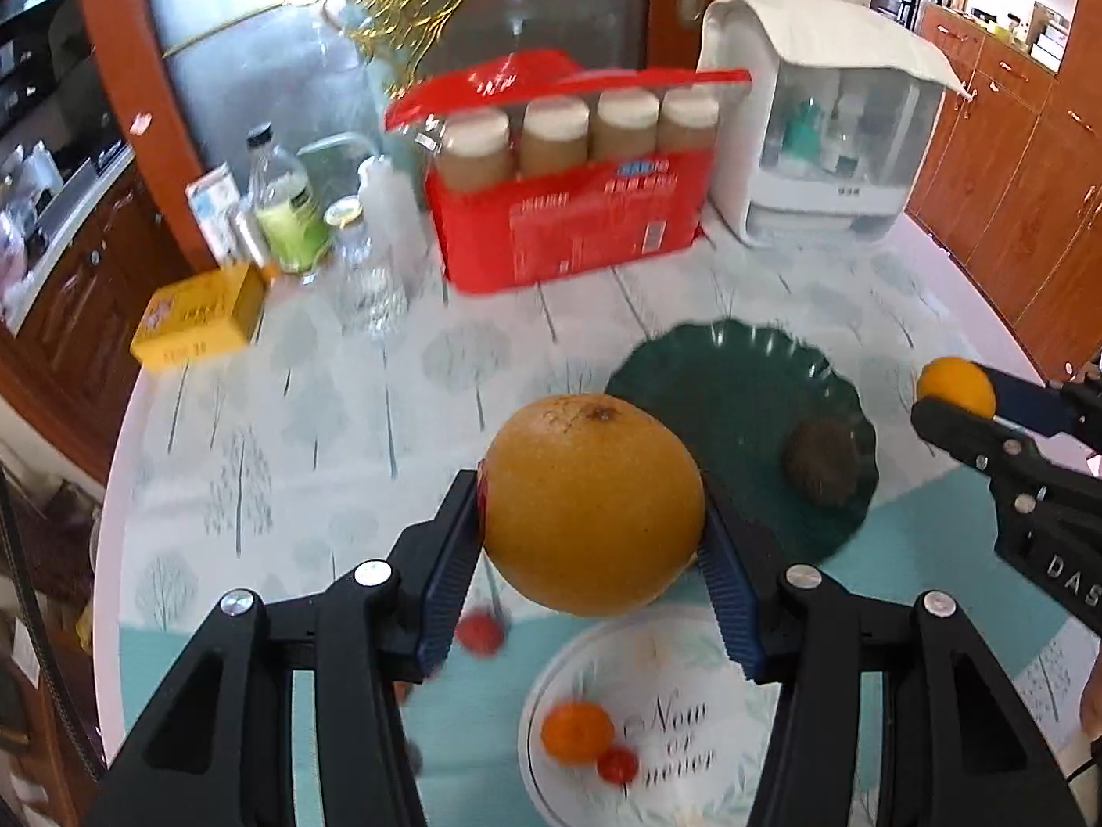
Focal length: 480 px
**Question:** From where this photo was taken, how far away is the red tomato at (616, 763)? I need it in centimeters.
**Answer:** 22.2 centimeters

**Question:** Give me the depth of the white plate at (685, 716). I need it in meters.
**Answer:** 0.257 meters

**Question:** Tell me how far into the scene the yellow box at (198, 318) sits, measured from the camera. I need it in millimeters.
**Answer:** 419 millimeters

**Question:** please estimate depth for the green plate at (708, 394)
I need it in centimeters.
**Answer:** 40.9 centimeters

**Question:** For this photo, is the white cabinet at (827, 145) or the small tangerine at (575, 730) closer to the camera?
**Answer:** the small tangerine

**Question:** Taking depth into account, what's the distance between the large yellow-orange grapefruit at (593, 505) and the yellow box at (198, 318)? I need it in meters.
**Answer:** 0.556 meters

